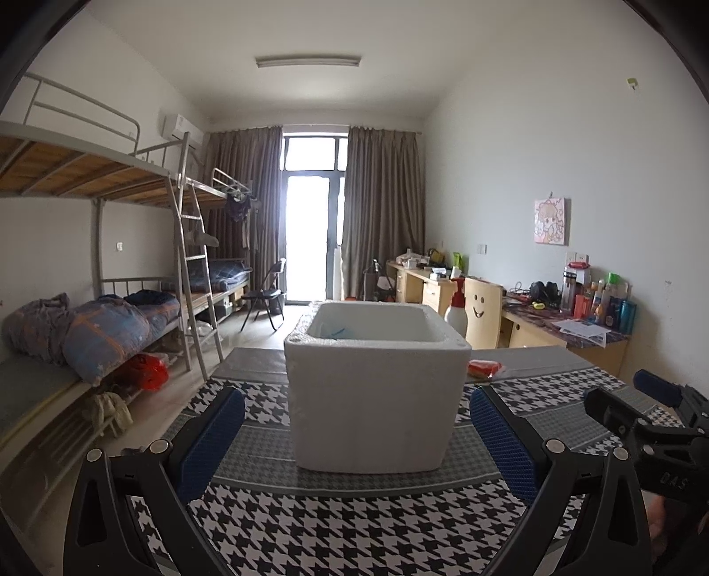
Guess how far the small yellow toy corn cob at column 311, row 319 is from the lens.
This photo doesn't show any small yellow toy corn cob.
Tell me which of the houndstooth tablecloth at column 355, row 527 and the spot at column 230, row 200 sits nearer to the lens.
The houndstooth tablecloth at column 355, row 527, it seems.
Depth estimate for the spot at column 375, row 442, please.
Looks like 0.26 metres.
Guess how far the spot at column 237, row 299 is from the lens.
Estimated at 3.26 metres.
